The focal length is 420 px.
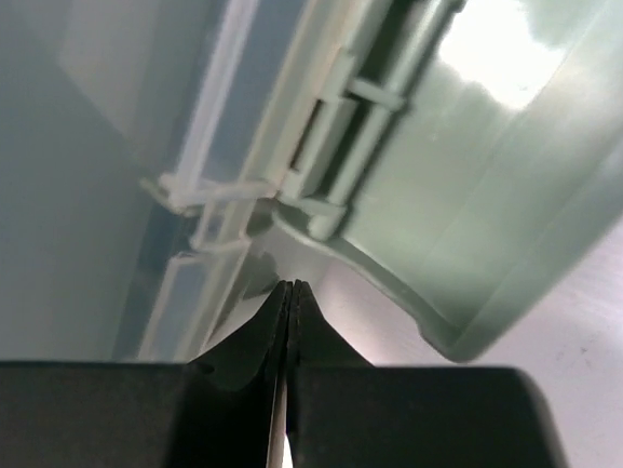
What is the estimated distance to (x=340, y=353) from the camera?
84 mm

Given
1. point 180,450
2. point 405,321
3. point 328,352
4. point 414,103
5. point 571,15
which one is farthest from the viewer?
point 405,321

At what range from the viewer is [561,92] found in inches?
5.42

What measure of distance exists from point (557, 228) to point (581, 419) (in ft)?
0.257

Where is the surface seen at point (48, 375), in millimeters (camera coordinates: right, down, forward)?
(-21, 11, 33)

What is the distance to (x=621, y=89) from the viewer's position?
5.08 inches

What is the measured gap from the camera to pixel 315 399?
0.105 ft

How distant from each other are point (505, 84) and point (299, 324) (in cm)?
11.0

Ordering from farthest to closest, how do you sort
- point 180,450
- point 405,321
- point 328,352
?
point 405,321, point 328,352, point 180,450

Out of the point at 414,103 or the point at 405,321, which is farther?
the point at 405,321

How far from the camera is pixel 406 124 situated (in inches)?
6.39

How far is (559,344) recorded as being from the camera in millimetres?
161

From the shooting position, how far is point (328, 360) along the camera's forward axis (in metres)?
0.081

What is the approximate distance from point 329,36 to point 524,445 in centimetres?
14.2

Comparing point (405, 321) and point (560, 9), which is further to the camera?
point (405, 321)

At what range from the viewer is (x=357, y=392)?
32 mm

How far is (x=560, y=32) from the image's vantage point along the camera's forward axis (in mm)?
134

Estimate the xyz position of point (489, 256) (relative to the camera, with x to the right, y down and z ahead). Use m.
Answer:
(0.067, 0.009, 0.158)

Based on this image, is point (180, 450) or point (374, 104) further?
point (374, 104)

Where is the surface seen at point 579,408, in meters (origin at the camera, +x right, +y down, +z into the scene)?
(0.104, 0.068, 0.161)

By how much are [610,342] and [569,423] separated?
38 millimetres

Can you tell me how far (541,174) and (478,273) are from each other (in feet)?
0.138

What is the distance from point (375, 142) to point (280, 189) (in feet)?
0.134
